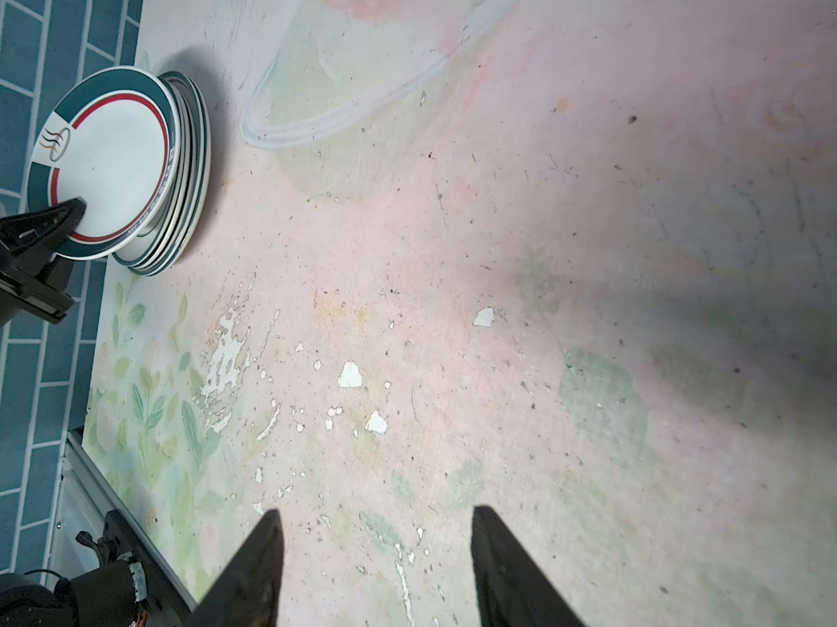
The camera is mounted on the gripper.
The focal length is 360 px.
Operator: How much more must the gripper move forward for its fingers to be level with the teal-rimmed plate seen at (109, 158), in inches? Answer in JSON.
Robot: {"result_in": 13.2}
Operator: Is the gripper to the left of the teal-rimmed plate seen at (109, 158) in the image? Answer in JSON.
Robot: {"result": false}
